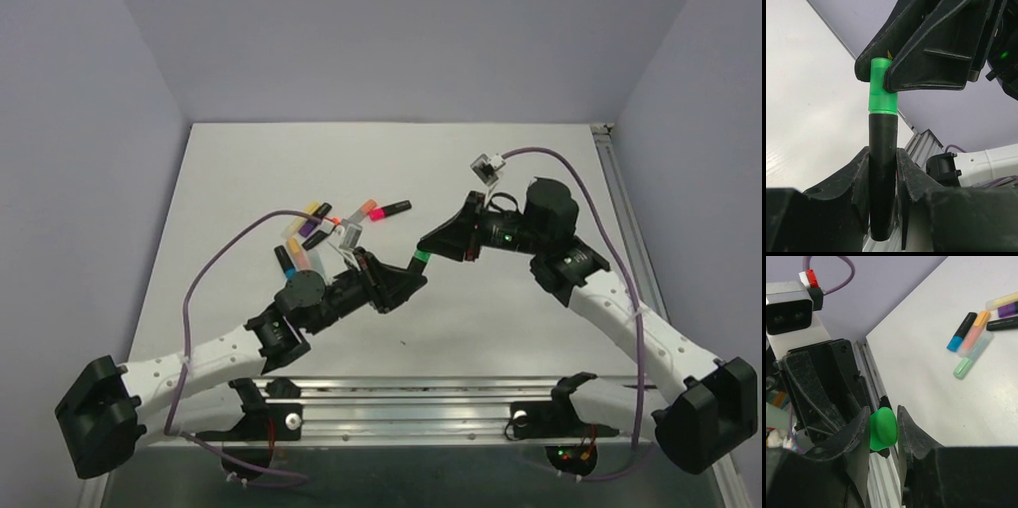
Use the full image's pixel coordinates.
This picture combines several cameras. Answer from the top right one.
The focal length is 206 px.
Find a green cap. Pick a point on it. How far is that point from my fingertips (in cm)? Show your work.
Where the fingertips would meet: at (884, 151), depth ≈ 14.9 cm
Green cap: at (882, 86), depth ≈ 12.7 cm
Forward = object depth − fingertip depth = 12.7 − 14.9 = -2.2 cm
Right of the fingertips ≈ 0.0 cm
Down from the fingertips ≈ -4.2 cm
Total distance = √(forward² + right² + down²) = √((-2.2)² + 0.0² + (-4.2)²) = 4.7 cm
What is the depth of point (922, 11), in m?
0.148
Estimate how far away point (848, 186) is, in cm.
8.0
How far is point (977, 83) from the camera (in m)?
0.647
